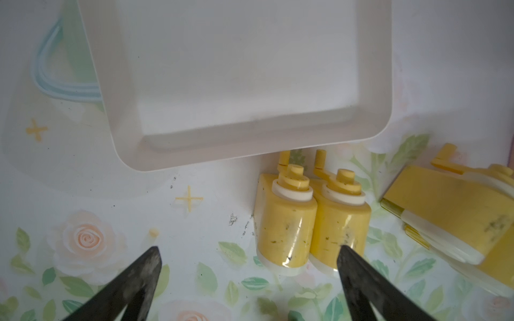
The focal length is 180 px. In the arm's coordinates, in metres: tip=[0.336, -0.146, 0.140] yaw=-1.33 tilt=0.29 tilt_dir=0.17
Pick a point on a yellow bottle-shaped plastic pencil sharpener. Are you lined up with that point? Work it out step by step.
Yellow bottle-shaped plastic pencil sharpener: pixel (286, 205)
Spot straight below the gripper: (250, 179)
Gap right in the image ≈ 0.029 m
Gap up in the image ≈ 0.002 m
Image right, in the arm's axes = (cos(yaw), sin(yaw)) = (cos(-1.33), sin(-1.33)) = (0.238, -0.971)
Image up, in the arm's axes = (-sin(yaw), cos(yaw)) = (0.971, 0.238)
Move = gap right × image right + gap up × image up = 0.029 × (0.238, -0.971) + 0.002 × (0.971, 0.238) = (0.009, -0.028) m
New position = tip + move = (0.336, -0.146) + (0.009, -0.028) = (0.345, -0.174) m
Length of the move = √(0.009² + (-0.028)²) = 0.029 m
Lined up (within 0.02 m)? 0.029 ≥ 0.02, so no
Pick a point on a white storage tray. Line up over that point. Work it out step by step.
White storage tray: pixel (225, 78)
Spot straight below the gripper: (250, 179)
Gap right in the image ≈ -0.026 m
Gap up in the image ≈ 0.109 m
Image right, in the arm's axes = (cos(yaw), sin(yaw)) = (cos(-1.33), sin(-1.33)) = (0.238, -0.971)
Image up, in the arm's axes = (-sin(yaw), cos(yaw)) = (0.971, 0.238)
Move = gap right × image right + gap up × image up = -0.026 × (0.238, -0.971) + 0.109 × (0.971, 0.238) = (0.100, 0.051) m
New position = tip + move = (0.336, -0.146) + (0.100, 0.051) = (0.436, -0.095) m
Length of the move = √(0.100² + 0.051²) = 0.112 m
Lined up already (within 0.02 m)? 0.112 ≥ 0.02, so no
